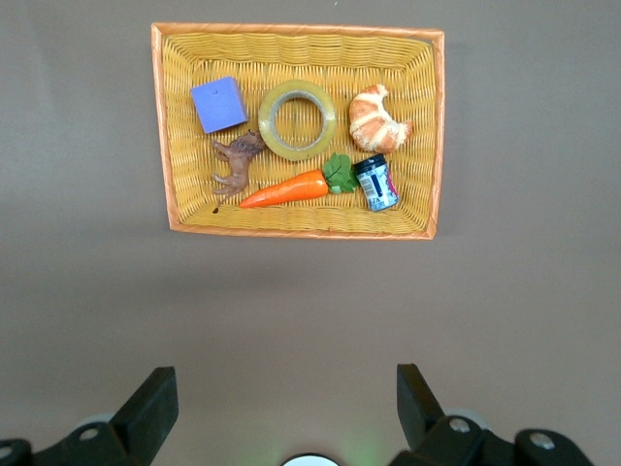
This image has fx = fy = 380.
Which word, right or left, makes 'the carrot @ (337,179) is not to the ___ of the gripper' true from the camera's view? -> Left
If I draw an arrow from the carrot to the gripper, does it point left or right? -> Left
